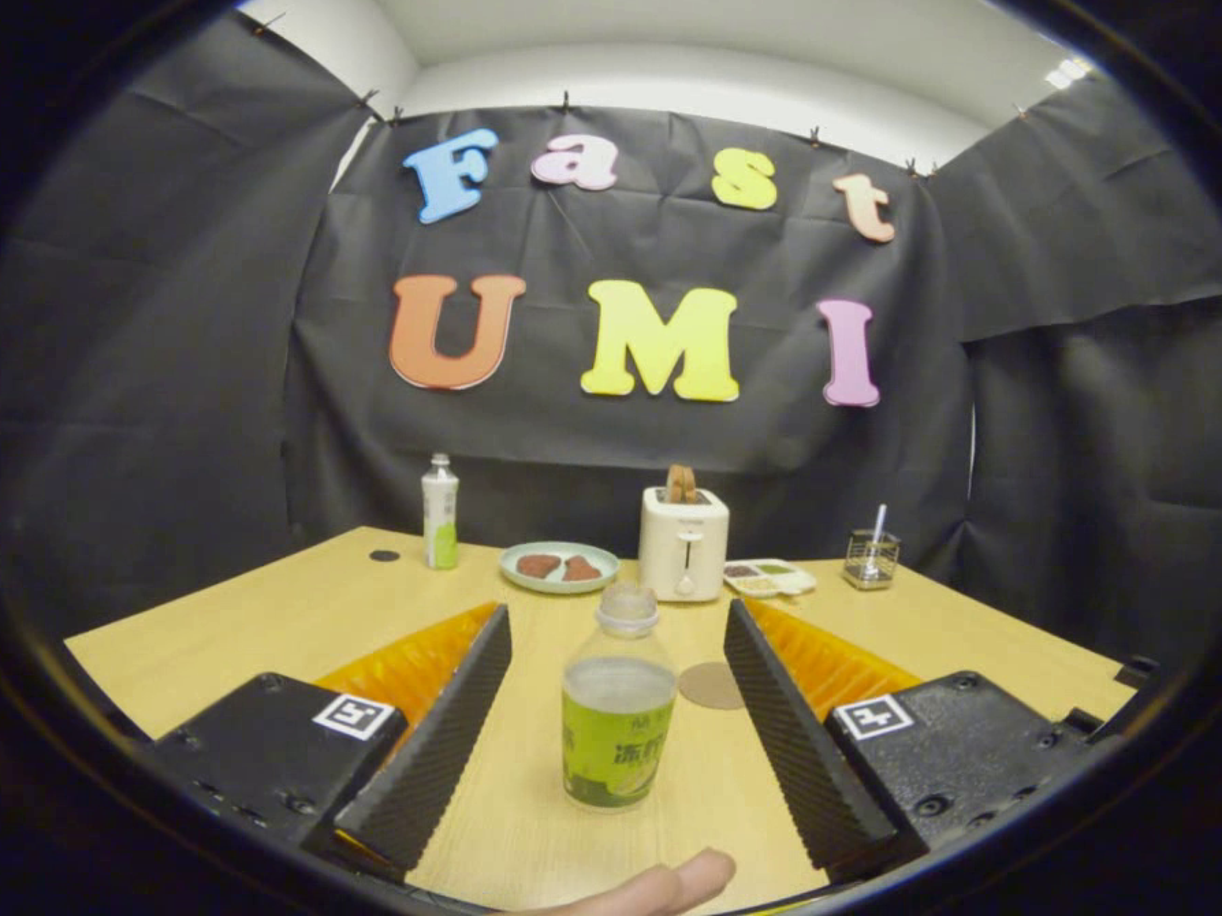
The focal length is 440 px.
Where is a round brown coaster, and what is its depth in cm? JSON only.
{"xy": [711, 685], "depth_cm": 36.8}
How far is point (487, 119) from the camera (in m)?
0.937
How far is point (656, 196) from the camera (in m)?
0.976
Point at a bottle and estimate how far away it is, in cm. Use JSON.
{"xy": [619, 697], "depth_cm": 16.5}
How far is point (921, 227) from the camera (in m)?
1.008
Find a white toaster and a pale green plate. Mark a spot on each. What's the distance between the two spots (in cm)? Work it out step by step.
White toaster: at (684, 543), depth ~ 61.1 cm
Pale green plate: at (559, 566), depth ~ 72.5 cm
Offset across the image ~ 21.5 cm
Depth offset = 72.5 - 61.1 = 11.4 cm
Distance = sqrt(offset across the image**2 + depth offset**2) = sqrt(21.5**2 + 11.4**2) = 24.3 cm
